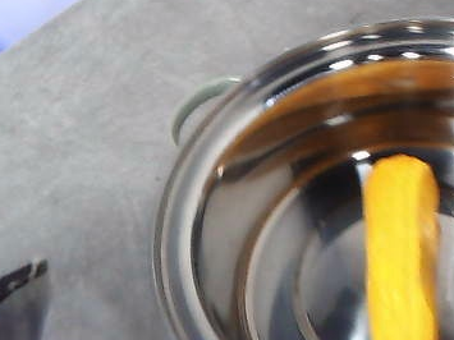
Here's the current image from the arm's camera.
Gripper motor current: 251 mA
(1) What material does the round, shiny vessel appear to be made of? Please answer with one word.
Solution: Metal
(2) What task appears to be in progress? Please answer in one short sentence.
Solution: The robot appears to be placing a yellow object into a pot or taking it out.
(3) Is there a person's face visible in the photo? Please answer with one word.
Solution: No
(4) Along the approach vector, what's the offset from the TCP to the corn seen at 402,271? (in centimeters) Return JSON.
Solution: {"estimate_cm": 14.2}
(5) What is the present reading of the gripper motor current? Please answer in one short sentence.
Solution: The gripper motor current is 251 mA.
(6) Quick one: lateral offset from the jaws to the corn seen at 402,271? (in centimeters) Return JSON. Count left as positive.
Solution: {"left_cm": -7.6}
